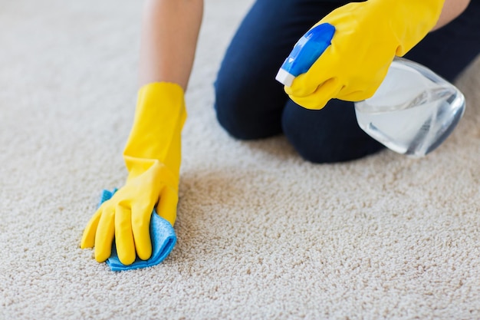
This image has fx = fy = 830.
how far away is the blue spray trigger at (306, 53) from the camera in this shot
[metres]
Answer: 1.037 m
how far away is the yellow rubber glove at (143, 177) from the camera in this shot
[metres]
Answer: 1.212 m
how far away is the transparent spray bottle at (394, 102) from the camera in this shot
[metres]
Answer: 1.257 m
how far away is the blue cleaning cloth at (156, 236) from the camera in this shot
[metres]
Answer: 1.153 m
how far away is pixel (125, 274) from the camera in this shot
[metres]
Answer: 1.141 m
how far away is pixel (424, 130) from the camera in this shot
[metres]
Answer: 1.285 m
